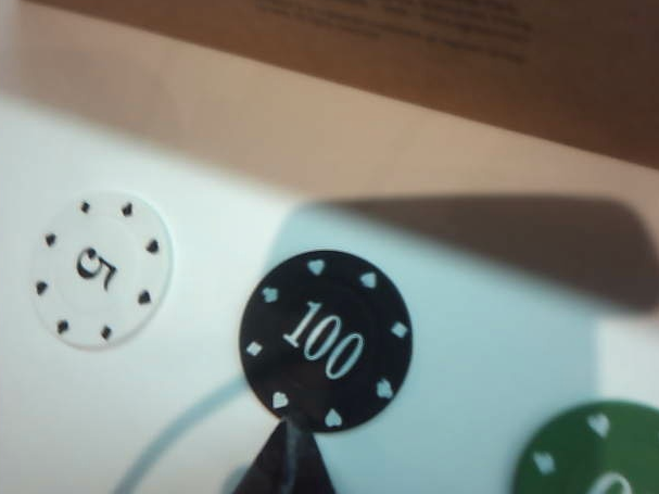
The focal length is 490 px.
Lining my fingers up with the white chip at [101, 271] takes a sideways move of 5.1 cm to the left.
Relative to the gripper, the green chip at [605, 451] is on the right.
The rectangular box at [442, 49] lies roughly 7.8 cm from the fingertips.
